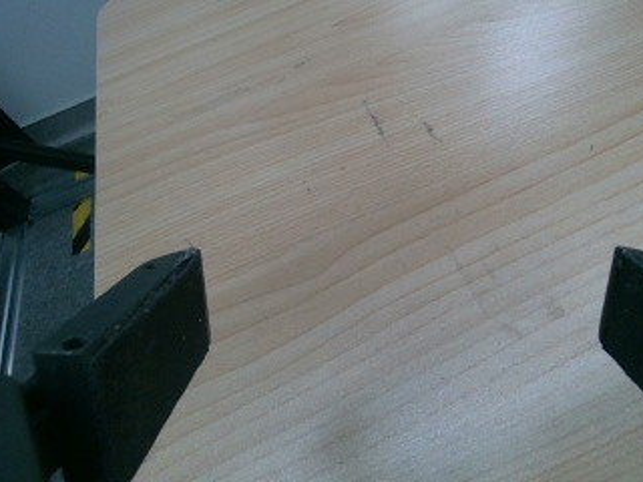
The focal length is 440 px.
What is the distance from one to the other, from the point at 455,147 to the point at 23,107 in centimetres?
150.9

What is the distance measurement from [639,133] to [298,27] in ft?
0.68

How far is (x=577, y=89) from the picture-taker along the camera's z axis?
0.645 ft

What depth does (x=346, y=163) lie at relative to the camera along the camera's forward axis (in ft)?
0.69

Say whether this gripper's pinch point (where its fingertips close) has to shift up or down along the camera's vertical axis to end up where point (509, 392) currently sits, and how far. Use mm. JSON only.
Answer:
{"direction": "down", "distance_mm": 43}

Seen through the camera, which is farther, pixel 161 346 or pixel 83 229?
pixel 83 229

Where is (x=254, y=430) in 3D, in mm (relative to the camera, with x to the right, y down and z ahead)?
(-24, 68, 158)

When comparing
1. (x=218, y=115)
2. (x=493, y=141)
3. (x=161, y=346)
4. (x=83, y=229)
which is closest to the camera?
(x=161, y=346)

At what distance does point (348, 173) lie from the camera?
0.677 ft

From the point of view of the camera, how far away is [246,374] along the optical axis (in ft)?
0.56

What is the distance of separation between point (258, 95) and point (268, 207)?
8.4 centimetres

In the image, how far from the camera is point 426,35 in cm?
24.5

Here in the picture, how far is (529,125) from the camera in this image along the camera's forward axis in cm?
19.3

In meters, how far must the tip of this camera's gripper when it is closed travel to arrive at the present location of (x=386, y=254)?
0.07

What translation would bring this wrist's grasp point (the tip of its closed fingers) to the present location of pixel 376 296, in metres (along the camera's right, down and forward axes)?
(0.003, 0.014, 0.059)

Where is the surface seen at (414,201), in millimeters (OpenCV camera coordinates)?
(41, -17, 188)

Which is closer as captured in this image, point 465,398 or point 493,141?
point 465,398

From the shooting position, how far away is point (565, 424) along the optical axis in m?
0.13

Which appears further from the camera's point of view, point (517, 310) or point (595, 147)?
point (595, 147)

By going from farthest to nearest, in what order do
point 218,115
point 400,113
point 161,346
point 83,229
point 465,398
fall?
point 83,229 > point 218,115 > point 400,113 > point 465,398 > point 161,346

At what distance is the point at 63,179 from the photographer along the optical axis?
4.181ft

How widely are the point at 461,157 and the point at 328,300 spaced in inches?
3.48

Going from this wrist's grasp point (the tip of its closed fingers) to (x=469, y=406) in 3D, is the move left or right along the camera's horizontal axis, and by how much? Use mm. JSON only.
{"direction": "right", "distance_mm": 31}

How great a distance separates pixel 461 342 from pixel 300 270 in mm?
72

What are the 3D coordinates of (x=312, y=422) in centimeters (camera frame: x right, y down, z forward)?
(-0.3, 6.4, 15.4)

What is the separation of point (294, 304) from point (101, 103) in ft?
0.69

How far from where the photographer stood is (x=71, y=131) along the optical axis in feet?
4.62
